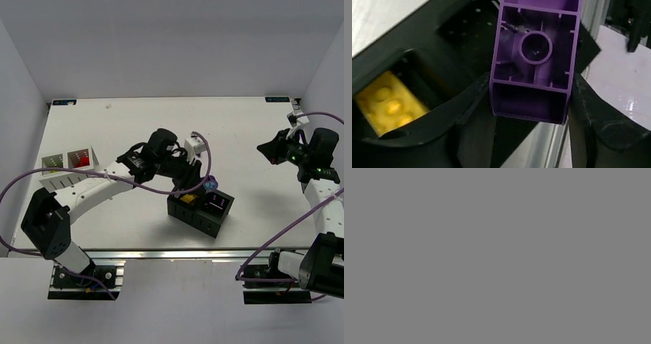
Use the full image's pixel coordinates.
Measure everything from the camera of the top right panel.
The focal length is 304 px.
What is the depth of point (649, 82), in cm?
42.9
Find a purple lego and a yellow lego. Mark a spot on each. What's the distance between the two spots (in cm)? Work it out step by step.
Purple lego: pixel (535, 49), depth ≈ 13.5 cm
Yellow lego: pixel (388, 103), depth ≈ 21.6 cm
Offset across the image ≈ 11.5 cm
Depth offset = 21.6 − 13.5 = 8.1 cm
Distance = √(offset across the image² + depth offset²) = √(11.5² + 8.1²) = 14.1 cm
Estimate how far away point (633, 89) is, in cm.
41.4
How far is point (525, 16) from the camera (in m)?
0.129
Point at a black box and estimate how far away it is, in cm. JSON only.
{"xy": [434, 4], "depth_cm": 17.9}
